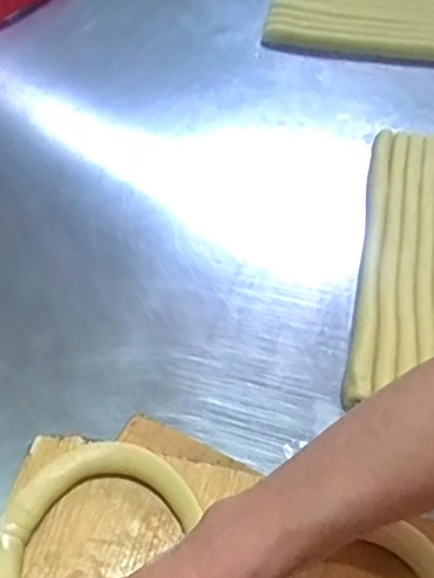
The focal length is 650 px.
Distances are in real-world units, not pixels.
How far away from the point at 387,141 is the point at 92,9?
1.461 ft

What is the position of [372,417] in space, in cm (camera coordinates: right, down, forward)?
(7.3, 6.2, 32.2)

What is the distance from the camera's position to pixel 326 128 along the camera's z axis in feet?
2.484

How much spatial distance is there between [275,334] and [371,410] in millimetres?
232

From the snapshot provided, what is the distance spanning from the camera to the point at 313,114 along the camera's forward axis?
2.516 ft

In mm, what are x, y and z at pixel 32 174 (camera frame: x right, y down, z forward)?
(-193, -120, 667)

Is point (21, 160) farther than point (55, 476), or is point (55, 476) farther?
point (21, 160)

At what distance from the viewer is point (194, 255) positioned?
1.983ft

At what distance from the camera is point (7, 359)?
1.682ft

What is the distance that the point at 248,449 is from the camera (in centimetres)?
48.0

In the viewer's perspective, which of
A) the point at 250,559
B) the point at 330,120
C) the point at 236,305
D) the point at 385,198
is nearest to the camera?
the point at 250,559

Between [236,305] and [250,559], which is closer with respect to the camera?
[250,559]

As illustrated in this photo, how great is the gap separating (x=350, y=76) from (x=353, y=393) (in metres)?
0.456

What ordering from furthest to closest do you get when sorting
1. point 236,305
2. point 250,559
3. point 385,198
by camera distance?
point 385,198, point 236,305, point 250,559

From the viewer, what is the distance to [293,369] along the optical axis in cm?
53.1

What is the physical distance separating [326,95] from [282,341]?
0.358 m

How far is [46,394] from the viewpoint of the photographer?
497 millimetres

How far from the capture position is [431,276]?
584mm

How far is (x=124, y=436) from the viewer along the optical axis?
0.471m

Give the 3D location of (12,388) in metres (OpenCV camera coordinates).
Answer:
(-0.162, 0.079, 0.497)

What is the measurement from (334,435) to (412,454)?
1.44 inches

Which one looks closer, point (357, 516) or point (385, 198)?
point (357, 516)

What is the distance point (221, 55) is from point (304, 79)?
109 mm
